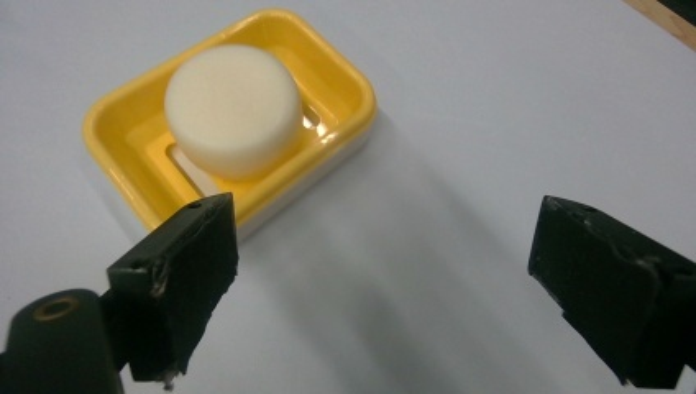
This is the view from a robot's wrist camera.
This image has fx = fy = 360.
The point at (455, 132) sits 22.7 centimeters from the camera.
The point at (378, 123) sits 22.4 centimeters from the camera.
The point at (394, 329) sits 18.2 centimeters from the camera.
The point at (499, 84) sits 24.5 centimeters from the camera.
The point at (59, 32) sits 22.7 centimeters from the camera.
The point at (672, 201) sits 22.4 centimeters from the camera.
